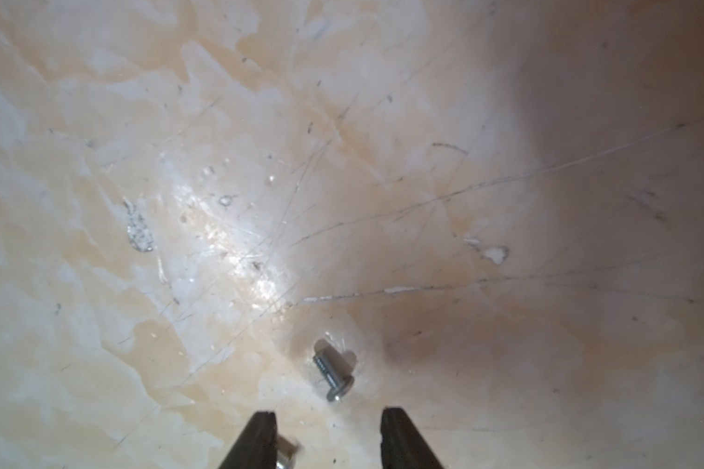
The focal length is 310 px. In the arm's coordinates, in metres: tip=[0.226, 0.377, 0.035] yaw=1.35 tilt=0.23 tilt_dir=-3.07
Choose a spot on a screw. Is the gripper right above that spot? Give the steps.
Screw: at (338, 382)
Where the gripper would land: (329, 388)
Error right in the image ≈ 0.004 m
Error up in the image ≈ 0.002 m
Image right, in the arm's axes = (cos(yaw), sin(yaw)) = (cos(1.35), sin(1.35)) = (0.219, 0.976)
Image up, in the arm's axes = (-sin(yaw), cos(yaw)) = (-0.976, 0.219)
Move = error right × image right + error up × image up = 0.004 × (0.219, 0.976) + 0.002 × (-0.976, 0.219) = (-0.001, 0.004) m
New position = tip + move = (0.226, 0.377) + (-0.001, 0.004) = (0.225, 0.381) m
Length of the move = √((-0.001)² + 0.004²) = 0.004 m
Lined up (within 0.02 m)? 0.004 < 0.02, so yes
